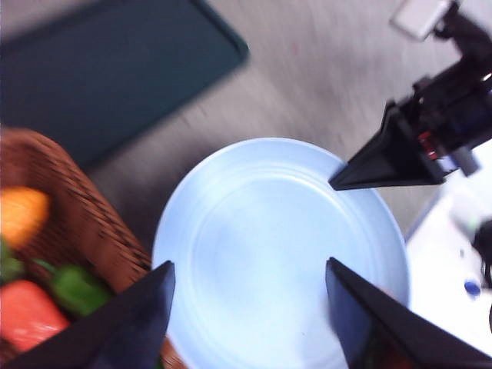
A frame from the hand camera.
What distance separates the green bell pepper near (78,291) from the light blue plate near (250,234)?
Straight line: 135 millimeters.
